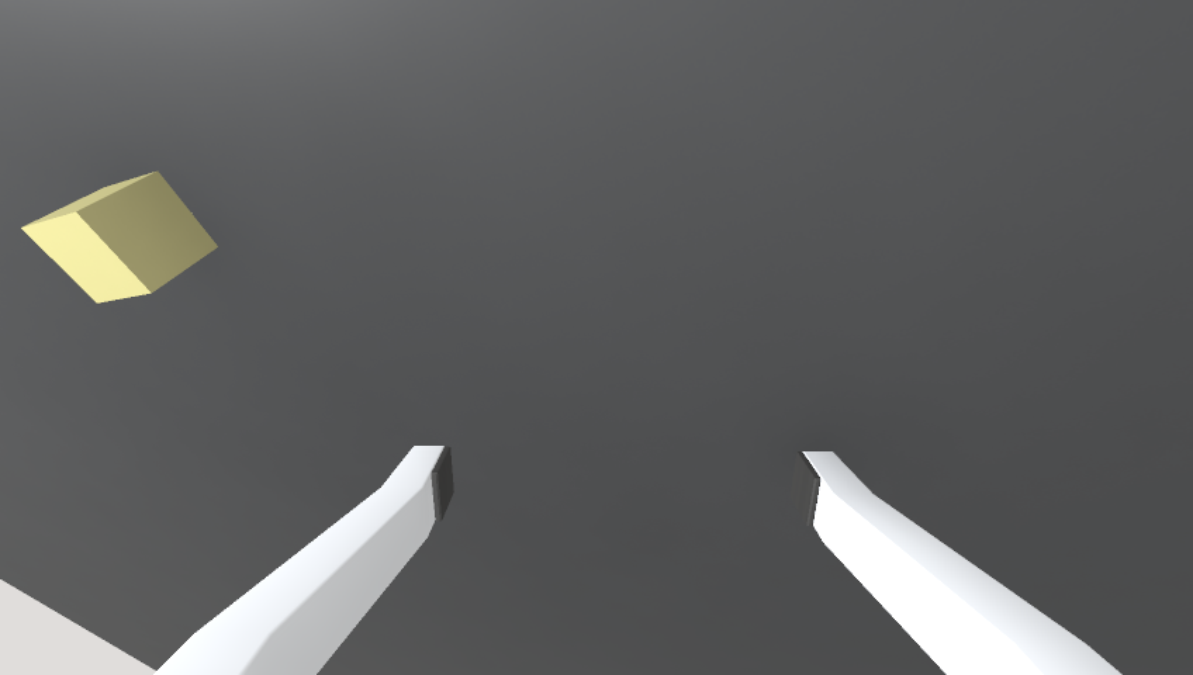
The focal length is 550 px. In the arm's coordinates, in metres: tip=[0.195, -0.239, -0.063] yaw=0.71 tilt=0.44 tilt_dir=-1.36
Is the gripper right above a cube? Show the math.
Cube: pixel (123, 238)
Where the gripper would land: (634, 422)
Offset right in the image ~ -0.146 m
Offset up in the image ~ 0.063 m
Image right, in the arm's axes = (cos(yaw), sin(yaw)) = (cos(0.71), sin(0.71)) = (0.758, 0.652)
Image up, in the arm's axes = (-sin(yaw), cos(yaw)) = (-0.652, 0.758)
Move = offset right * image right + offset up * image up = -0.146 * (0.758, 0.652) + 0.063 * (-0.652, 0.758) = (-0.152, -0.047) m
New position = tip + move = (0.195, -0.239) + (-0.152, -0.047) = (0.043, -0.286) m
Distance to move = sqrt((-0.152)**2 + (-0.047)**2) = 0.159 m
Lined up (within 0.02 m)? 0.159 >= 0.02, so no
